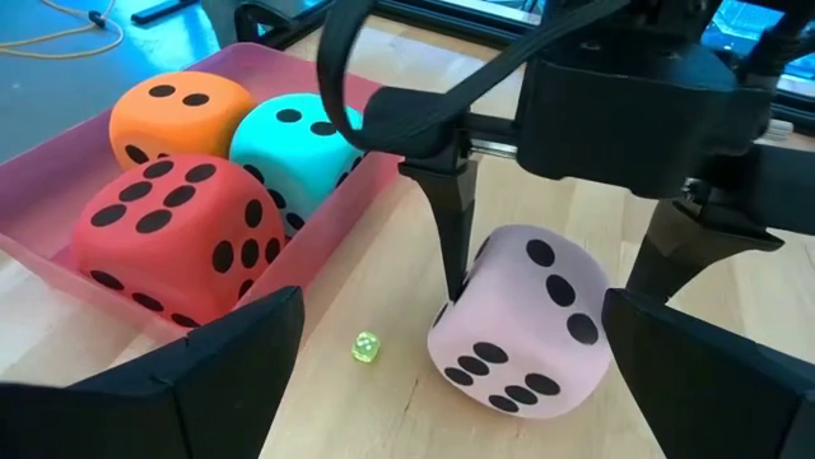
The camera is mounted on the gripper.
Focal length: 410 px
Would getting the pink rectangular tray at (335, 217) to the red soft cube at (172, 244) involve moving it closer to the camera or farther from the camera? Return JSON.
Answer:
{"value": "closer"}
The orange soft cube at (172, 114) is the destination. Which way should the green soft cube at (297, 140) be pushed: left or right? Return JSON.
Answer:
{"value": "left"}
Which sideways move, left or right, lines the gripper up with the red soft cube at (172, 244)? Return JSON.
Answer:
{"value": "left"}
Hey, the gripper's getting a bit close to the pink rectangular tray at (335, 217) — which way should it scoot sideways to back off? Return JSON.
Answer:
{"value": "right"}
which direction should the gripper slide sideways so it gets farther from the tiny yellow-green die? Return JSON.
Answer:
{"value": "right"}
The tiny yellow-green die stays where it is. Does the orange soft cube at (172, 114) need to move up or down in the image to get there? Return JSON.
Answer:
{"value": "down"}
